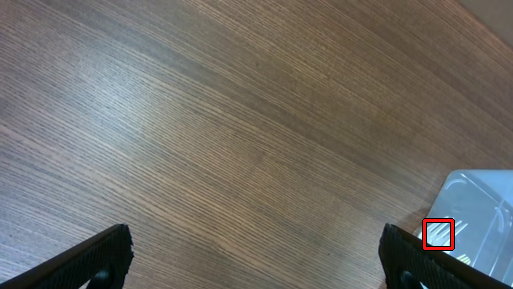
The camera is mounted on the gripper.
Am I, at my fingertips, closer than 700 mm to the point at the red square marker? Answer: Yes.
